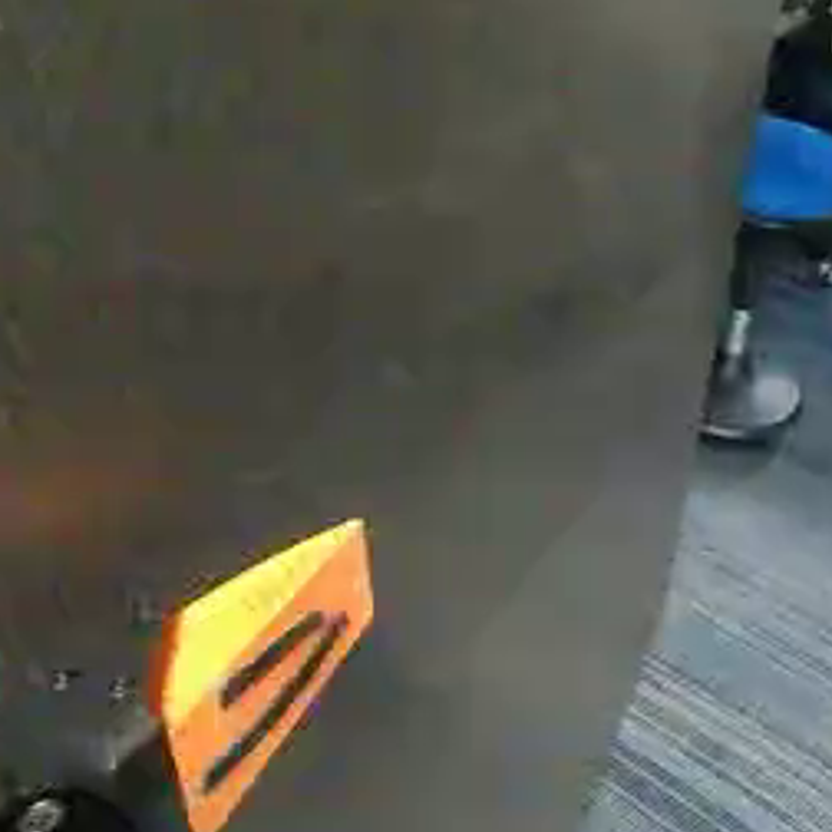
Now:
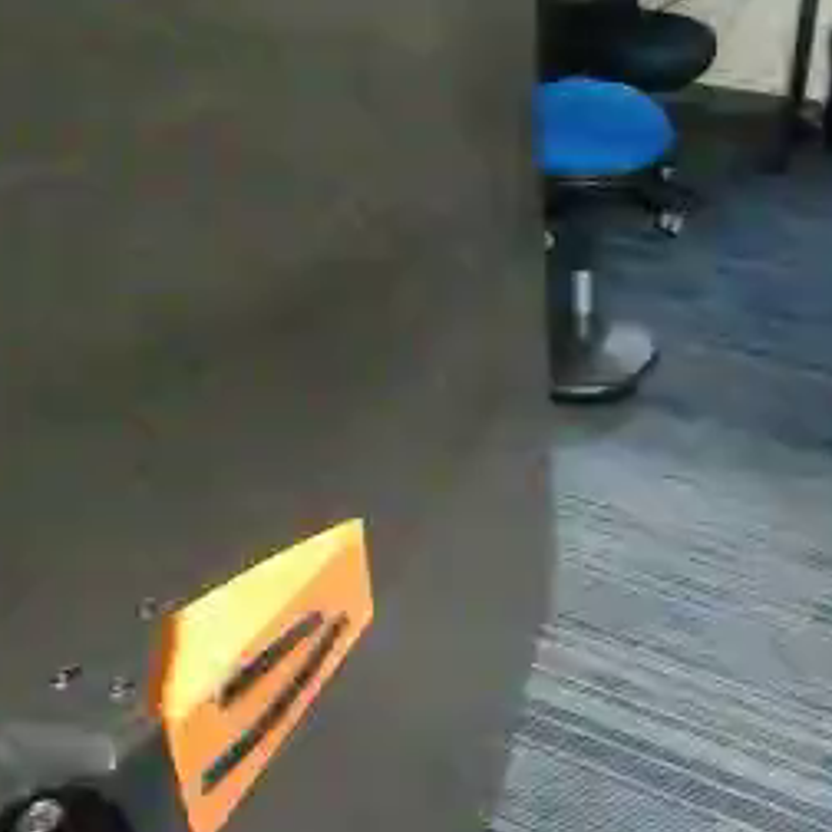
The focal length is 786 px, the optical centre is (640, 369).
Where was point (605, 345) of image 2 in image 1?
[752, 388]
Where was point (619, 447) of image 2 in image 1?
[750, 498]
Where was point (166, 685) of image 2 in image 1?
on the gripper
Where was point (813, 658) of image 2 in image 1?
out of view
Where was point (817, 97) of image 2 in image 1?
out of view
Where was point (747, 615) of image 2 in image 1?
out of view
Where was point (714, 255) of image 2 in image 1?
out of view
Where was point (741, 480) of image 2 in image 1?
out of view
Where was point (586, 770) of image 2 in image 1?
out of view
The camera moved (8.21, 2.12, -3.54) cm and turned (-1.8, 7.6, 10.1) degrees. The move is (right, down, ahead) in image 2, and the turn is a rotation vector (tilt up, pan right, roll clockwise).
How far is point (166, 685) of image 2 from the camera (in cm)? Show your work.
In image 1: it moves with the camera, so can't triangulate
Depth by eye ≈ 12.7 cm
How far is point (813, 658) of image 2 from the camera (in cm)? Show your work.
In image 1: out of view, so can't triangulate
Depth by eye ≈ 114.5 cm
